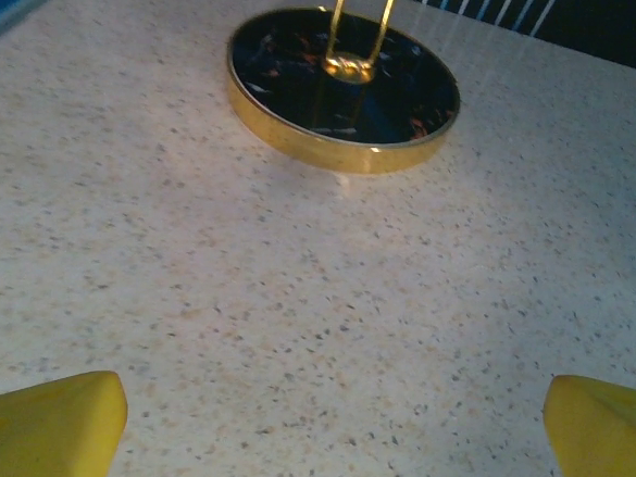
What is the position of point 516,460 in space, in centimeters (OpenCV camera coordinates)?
(7.9, 8.9, 16.5)

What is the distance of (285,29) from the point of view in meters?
0.289

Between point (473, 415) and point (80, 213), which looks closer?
point (473, 415)

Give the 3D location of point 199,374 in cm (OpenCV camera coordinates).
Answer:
(-4.6, 5.3, 16.4)

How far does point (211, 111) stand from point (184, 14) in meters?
0.113

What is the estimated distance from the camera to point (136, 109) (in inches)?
9.65

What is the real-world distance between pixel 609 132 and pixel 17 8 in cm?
43.7

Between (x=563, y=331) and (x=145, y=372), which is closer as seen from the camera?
(x=145, y=372)

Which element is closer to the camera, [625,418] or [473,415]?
[625,418]

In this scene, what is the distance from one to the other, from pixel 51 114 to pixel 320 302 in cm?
17.8

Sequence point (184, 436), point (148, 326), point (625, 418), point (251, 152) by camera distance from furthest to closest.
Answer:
point (251, 152) > point (148, 326) > point (184, 436) > point (625, 418)

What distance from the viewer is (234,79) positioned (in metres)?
0.246

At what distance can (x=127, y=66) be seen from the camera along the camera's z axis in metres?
0.267

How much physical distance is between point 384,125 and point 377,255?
0.083m

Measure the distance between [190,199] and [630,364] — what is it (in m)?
0.232

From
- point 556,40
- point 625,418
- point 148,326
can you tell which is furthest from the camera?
point 556,40

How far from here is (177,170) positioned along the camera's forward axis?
22.3 cm

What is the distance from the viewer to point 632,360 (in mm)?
203

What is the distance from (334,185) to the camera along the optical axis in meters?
0.237

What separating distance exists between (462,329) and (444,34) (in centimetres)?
29.3

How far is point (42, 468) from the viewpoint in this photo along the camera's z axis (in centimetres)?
7.0

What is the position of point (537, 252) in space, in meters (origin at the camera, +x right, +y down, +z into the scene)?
(0.124, 0.008, 0.235)

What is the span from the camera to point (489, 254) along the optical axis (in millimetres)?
228
